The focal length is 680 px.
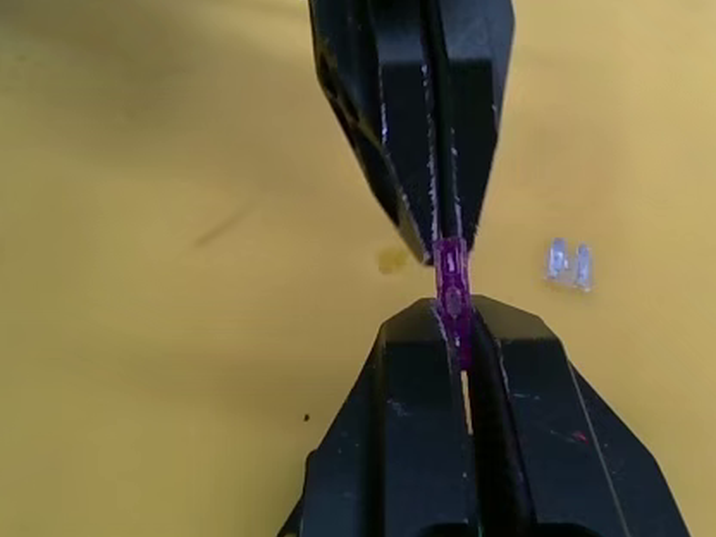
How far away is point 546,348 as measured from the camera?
77 millimetres

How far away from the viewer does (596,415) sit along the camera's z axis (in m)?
0.070

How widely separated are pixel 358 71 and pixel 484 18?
0.078 ft

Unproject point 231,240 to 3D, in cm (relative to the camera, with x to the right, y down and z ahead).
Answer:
(-4.4, -1.0, 24.1)

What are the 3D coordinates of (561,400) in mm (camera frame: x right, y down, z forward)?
(22, 14, 70)

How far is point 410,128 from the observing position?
0.107 metres

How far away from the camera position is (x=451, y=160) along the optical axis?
106 mm

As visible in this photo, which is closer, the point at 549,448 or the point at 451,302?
the point at 549,448

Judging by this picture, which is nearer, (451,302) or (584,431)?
(584,431)

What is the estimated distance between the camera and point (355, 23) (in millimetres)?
110

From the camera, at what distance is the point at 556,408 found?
0.069 m

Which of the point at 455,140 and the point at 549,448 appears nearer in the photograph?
the point at 549,448

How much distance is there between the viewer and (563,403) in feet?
0.228

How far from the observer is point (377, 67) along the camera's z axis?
10.6 centimetres

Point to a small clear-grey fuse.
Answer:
[570,260]

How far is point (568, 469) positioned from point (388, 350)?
0.024m
